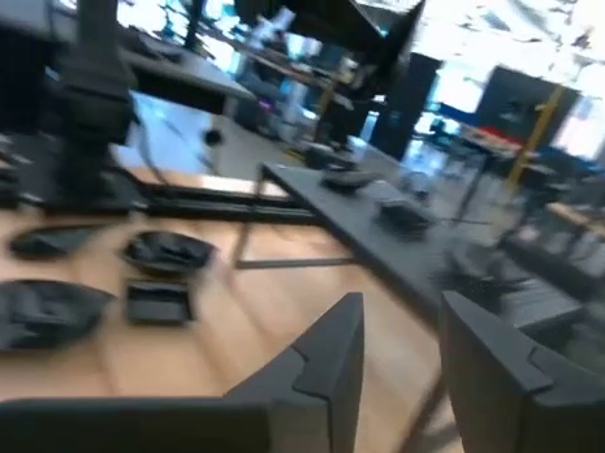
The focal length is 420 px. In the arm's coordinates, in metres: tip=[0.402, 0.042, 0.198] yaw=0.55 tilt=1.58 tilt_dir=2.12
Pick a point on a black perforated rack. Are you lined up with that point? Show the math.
Black perforated rack: pixel (394, 229)
Where the gripper would land, going straight down: below the image
Error right in the image ~ 0.049 m
Error up in the image ~ 0.323 m
Image right, in the arm's axes = (cos(yaw), sin(yaw)) = (cos(0.55), sin(0.55)) = (0.853, 0.523)
Image up, in the arm's axes = (-sin(yaw), cos(yaw)) = (-0.523, 0.853)
Move = error right * image right + error up * image up = 0.049 * (0.853, 0.523) + 0.323 * (-0.523, 0.853) = (-0.127, 0.301) m
New position = tip + move = (0.402, 0.042) + (-0.127, 0.301) = (0.275, 0.343) m
Length of the move = sqrt((-0.127)**2 + 0.301**2) = 0.327 m
Lined up (within 0.02 m)? 0.327 >= 0.02, so no
